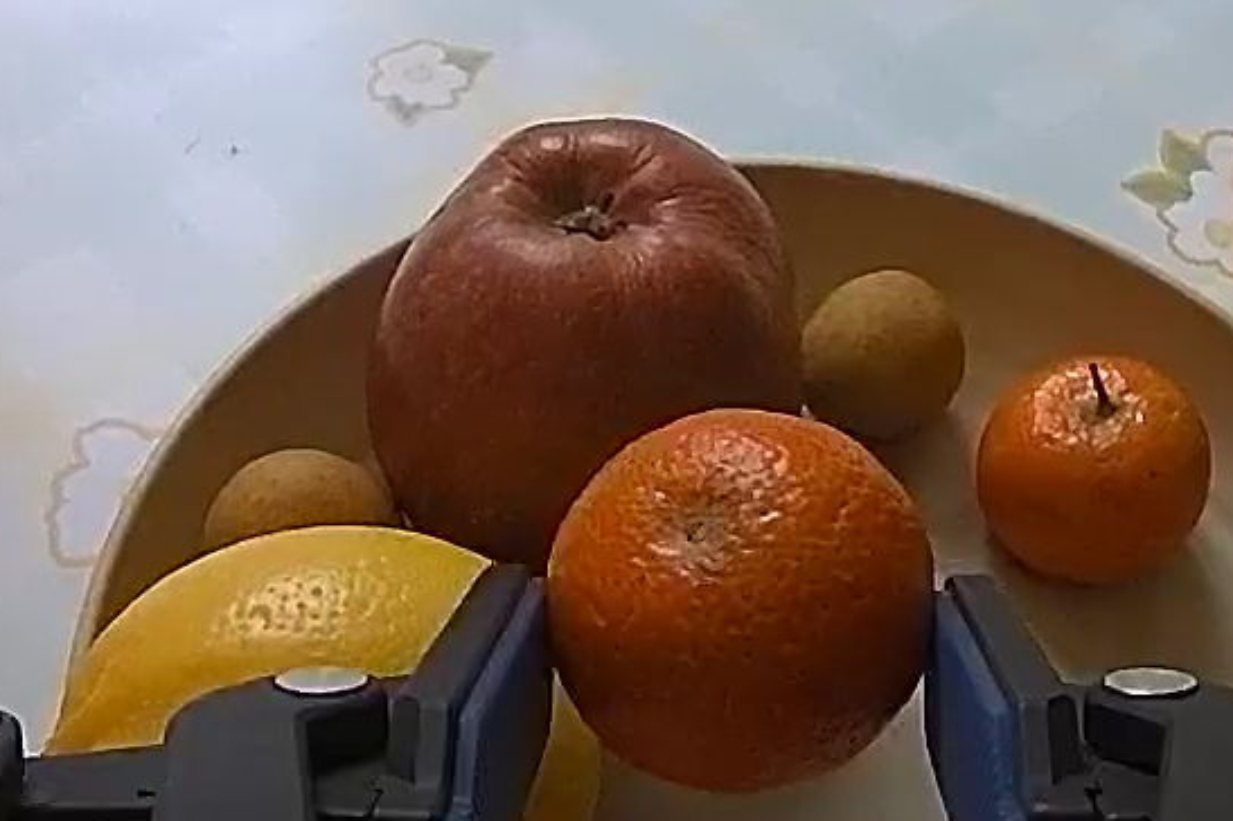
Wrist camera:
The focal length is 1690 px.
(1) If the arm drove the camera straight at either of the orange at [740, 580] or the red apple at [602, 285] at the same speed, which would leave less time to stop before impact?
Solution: The orange.
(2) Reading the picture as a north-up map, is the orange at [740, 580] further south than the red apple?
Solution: Yes.
